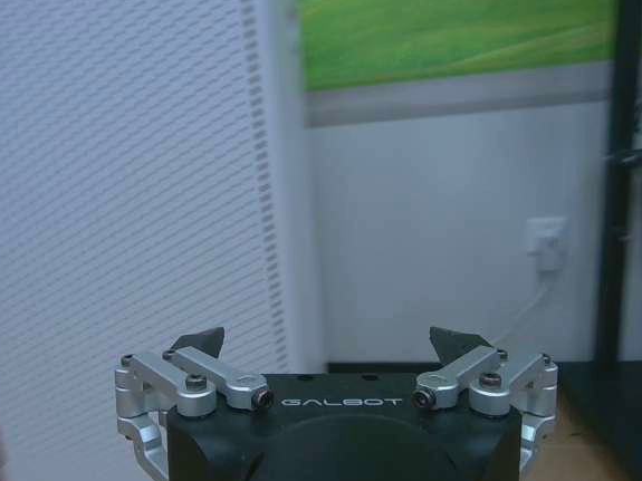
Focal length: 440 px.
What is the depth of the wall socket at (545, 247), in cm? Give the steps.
Actual span: about 12.7 cm
Opposite edges: (545, 218), (545, 271)
Span in pixels = 271 - 218 = 53 px
Depth = focal length * actual span / span in pixels = 440 * 12.7 / 53 = 105.4 cm
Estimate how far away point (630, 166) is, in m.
0.83
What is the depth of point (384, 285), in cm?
114.2
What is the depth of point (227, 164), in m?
0.59
